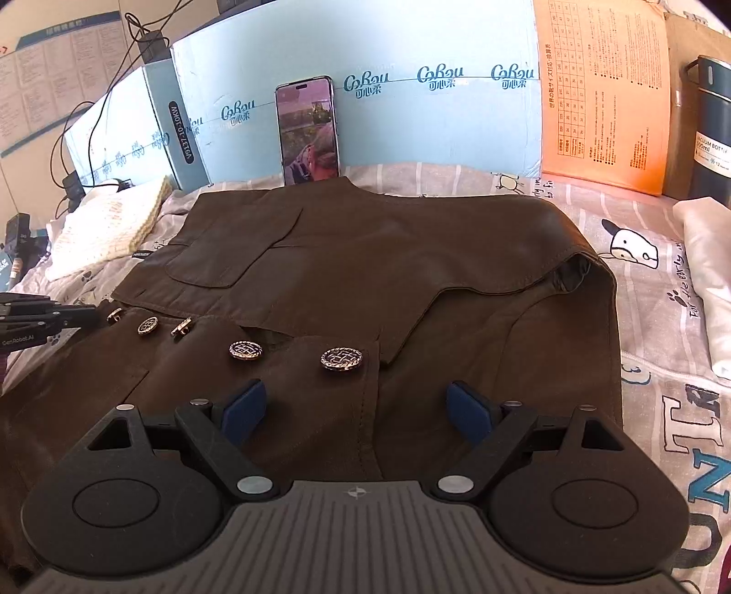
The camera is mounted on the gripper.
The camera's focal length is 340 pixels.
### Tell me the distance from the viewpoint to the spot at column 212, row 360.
19.3 cm

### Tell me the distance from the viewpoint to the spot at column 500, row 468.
6.0 cm

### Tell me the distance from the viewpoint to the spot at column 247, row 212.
36.9 cm

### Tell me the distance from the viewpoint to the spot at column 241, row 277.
27.2 cm

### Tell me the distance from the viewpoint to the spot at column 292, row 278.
24.6 cm

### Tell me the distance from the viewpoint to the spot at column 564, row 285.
18.8 cm

